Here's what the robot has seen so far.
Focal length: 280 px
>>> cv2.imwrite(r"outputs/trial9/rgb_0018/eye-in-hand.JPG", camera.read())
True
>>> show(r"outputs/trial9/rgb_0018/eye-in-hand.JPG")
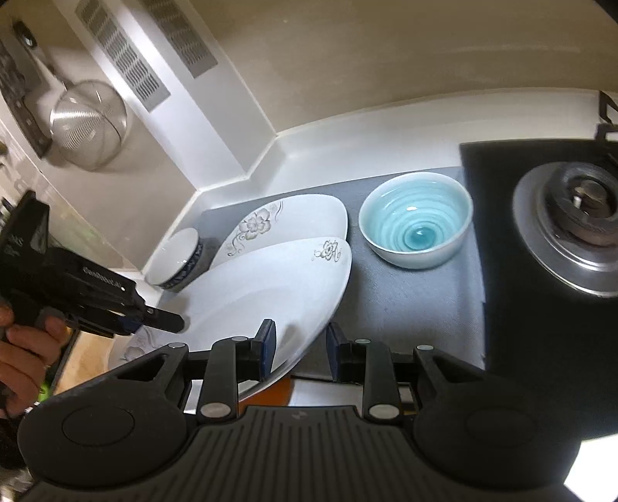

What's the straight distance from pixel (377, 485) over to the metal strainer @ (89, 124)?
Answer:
Roughly 20.3 inches in a straight line.
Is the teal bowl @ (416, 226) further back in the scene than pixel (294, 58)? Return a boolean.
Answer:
false
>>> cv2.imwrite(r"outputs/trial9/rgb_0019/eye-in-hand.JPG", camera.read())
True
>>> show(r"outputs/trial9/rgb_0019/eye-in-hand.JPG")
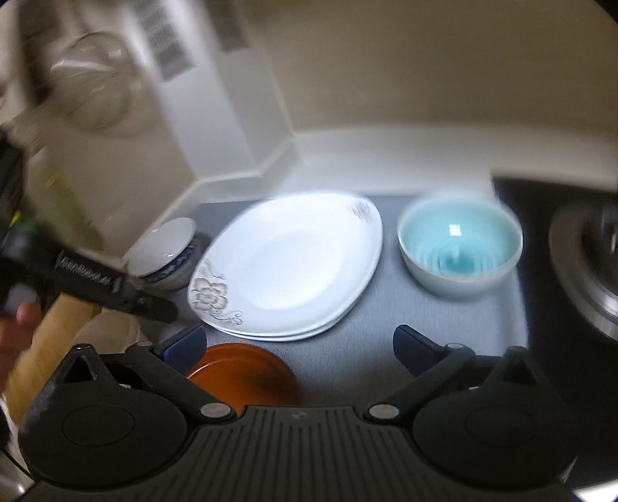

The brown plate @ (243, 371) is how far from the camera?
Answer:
Roughly 9.7 inches.
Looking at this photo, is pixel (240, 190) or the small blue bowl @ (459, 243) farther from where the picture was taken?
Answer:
The more distant is pixel (240, 190).
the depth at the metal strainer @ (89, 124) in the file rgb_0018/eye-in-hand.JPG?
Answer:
Maybe 12.8 inches.
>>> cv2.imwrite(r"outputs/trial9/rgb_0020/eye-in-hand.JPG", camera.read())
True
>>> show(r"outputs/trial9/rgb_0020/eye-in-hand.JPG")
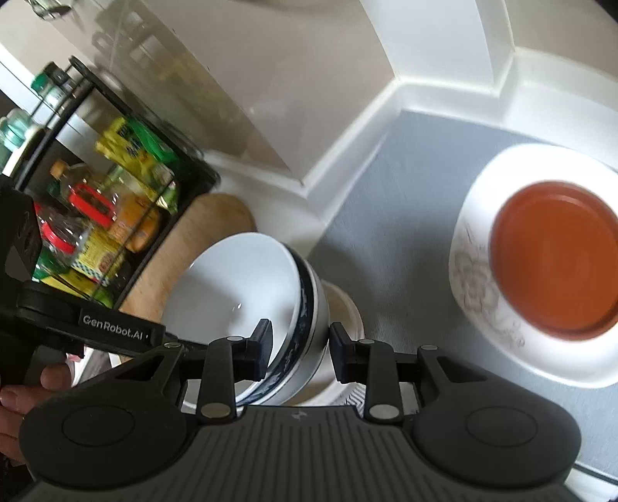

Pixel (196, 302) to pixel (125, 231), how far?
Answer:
That's roughly 14.7 inches.
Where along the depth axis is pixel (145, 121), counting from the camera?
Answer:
16.0 inches.
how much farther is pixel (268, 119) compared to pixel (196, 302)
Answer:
The gap is 2.5 inches.
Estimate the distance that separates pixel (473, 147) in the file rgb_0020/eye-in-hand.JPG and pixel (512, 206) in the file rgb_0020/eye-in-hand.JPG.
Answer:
Looks like 4.0 inches.
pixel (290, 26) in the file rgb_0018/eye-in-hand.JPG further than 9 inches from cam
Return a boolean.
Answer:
true
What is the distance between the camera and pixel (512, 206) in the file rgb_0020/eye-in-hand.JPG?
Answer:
8.1 inches.
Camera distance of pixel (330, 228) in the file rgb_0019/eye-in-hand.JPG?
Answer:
The camera is 13.5 inches from pixel (330, 228) in the file rgb_0019/eye-in-hand.JPG.
